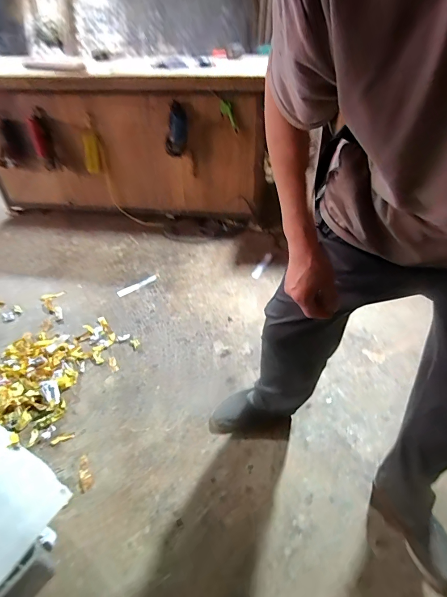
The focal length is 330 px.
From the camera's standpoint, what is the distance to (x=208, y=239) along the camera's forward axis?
2.06 metres

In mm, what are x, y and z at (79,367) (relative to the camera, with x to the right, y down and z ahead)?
(-564, 269, 1311)

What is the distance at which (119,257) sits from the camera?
1.95 metres

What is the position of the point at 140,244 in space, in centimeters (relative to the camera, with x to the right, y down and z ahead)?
(-50.1, -32.8, 201.9)

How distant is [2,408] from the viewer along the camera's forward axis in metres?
1.15

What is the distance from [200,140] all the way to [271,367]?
1.40m

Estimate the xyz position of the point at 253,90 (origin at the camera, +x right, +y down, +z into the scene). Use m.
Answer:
(0.150, -1.031, 1.661)

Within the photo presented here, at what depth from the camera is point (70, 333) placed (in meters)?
1.44

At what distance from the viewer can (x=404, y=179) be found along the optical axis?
11.36 inches

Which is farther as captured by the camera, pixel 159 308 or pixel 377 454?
pixel 159 308

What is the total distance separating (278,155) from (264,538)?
908 mm

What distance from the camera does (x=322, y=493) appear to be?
0.95 metres

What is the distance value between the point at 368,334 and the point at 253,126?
3.984ft

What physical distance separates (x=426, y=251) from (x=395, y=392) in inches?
34.59

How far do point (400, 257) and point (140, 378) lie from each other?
1.03 meters

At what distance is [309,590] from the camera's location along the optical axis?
2.564 feet

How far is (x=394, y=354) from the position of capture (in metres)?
1.30

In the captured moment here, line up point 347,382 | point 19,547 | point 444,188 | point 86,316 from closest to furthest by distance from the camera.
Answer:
1. point 444,188
2. point 19,547
3. point 347,382
4. point 86,316

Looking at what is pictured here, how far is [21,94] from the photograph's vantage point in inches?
70.22

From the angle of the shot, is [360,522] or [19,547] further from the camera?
[360,522]

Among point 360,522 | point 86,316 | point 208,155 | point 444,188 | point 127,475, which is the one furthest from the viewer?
point 208,155

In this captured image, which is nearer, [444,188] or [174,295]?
[444,188]

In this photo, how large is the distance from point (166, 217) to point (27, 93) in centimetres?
97.7
